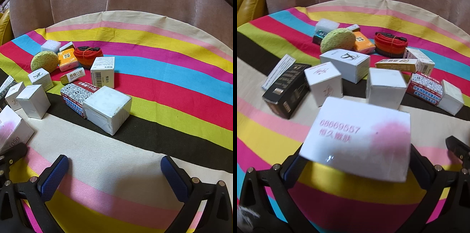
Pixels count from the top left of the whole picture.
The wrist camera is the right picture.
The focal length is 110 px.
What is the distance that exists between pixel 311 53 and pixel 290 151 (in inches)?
8.29

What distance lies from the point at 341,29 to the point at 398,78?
0.536ft

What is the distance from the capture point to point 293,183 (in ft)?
0.23

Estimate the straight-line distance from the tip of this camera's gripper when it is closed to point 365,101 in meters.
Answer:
0.07

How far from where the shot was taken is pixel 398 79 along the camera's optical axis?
0.417 ft

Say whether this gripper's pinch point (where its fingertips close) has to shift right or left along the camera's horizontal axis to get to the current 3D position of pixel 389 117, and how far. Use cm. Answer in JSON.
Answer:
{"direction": "right", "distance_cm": 3.0}

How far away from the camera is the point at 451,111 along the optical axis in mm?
141

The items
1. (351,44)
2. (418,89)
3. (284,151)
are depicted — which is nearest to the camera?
(284,151)

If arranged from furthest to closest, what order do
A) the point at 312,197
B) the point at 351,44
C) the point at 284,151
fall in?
the point at 351,44 → the point at 284,151 → the point at 312,197

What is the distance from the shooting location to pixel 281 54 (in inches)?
6.53

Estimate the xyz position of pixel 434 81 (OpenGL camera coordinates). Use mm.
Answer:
(140, 60, -147)

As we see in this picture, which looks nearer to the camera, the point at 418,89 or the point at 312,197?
the point at 312,197

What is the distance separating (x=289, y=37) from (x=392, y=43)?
0.24 metres

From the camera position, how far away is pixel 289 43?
176mm

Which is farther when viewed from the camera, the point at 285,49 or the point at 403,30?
the point at 403,30

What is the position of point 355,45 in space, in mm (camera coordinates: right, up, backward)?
(4, 165, -221)

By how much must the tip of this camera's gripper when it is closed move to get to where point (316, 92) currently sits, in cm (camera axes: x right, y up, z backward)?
(-5.4, 6.4, -0.8)

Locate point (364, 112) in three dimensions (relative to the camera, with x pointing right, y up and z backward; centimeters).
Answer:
(1.0, 0.4, -10.5)

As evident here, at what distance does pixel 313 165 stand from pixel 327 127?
5.5 centimetres

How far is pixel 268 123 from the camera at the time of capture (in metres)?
0.15

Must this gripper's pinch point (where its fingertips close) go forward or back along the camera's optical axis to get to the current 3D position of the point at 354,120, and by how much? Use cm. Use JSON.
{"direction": "back", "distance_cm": 3.1}

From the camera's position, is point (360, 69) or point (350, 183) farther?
point (360, 69)

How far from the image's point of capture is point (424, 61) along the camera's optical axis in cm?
16.2

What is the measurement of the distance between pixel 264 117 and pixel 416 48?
41.0 centimetres

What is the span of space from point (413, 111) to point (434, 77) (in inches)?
5.37

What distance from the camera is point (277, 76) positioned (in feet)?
0.49

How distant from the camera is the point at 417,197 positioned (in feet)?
0.29
